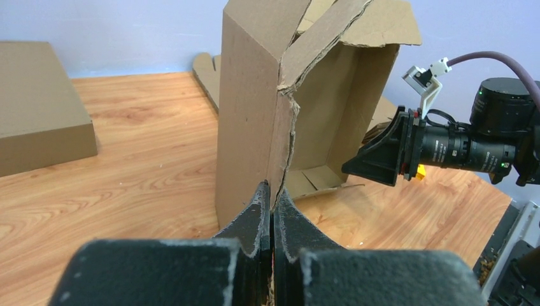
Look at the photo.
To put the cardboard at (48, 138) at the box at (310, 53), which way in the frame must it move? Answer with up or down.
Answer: Up.
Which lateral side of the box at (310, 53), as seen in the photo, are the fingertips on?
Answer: Left.
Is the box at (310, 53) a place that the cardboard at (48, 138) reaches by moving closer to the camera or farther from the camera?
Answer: Closer.
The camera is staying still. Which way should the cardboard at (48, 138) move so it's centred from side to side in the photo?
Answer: Right.
